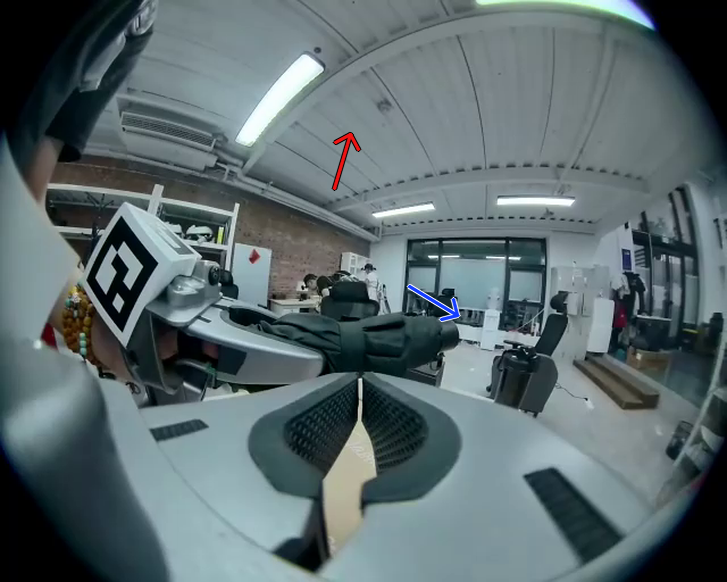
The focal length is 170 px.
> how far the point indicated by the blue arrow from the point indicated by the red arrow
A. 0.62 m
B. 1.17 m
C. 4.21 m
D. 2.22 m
C
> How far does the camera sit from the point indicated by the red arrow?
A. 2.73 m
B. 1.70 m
B
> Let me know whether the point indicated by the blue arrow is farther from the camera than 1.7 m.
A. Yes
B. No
A
